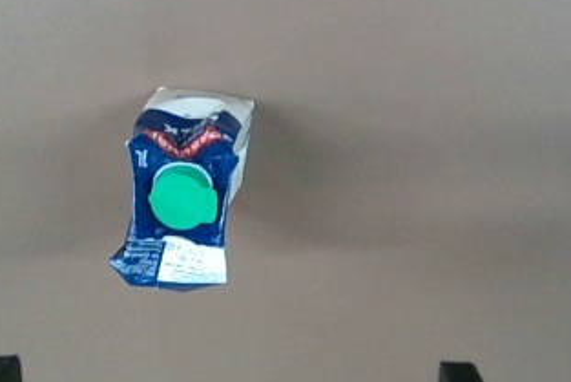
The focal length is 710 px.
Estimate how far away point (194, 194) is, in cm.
35.5
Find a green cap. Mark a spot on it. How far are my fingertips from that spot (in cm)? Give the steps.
Where the fingertips would meet: pixel (237, 379), depth ~ 16.4 cm
Green cap: pixel (183, 200), depth ~ 35.6 cm
Ahead = object depth - fingertip depth = 35.6 - 16.4 = 19.2 cm
Right of the fingertips ~ -4.0 cm
Down from the fingertips ~ -2.0 cm
Straight-line distance = sqrt(ahead**2 + right**2 + down**2) = sqrt(19.2**2 + (-4.0)**2 + (-2.0)**2) = 19.7 cm
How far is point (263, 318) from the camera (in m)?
0.57
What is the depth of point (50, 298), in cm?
57.3
